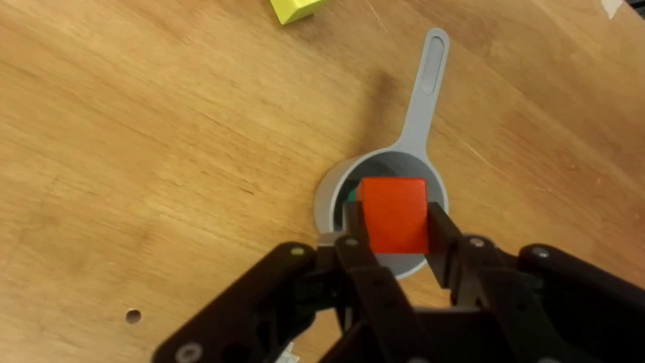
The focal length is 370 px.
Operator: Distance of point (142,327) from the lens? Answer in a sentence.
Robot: I'd estimate 251 mm.
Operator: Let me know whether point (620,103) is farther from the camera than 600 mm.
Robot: No.
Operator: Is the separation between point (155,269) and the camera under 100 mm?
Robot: No.
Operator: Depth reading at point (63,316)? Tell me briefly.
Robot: Looks like 236 mm.
